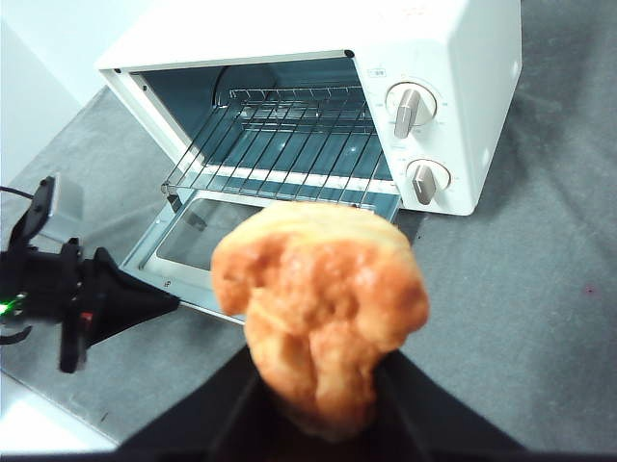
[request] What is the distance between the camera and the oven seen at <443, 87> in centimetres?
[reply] About 28.3 cm.
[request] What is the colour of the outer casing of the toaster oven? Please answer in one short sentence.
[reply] The outer casing of the toaster oven is white.
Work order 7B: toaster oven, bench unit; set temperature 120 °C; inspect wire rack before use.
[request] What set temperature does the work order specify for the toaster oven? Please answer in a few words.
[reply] 120 °C
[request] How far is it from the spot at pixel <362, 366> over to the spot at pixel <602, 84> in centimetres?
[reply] About 49.6 cm.
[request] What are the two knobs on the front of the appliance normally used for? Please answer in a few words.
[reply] Adjusting the appliance's settings
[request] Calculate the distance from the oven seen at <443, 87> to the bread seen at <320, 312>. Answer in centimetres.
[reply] Best guess: 24.2 cm.
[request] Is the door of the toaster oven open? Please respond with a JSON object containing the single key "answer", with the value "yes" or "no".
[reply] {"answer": "yes"}
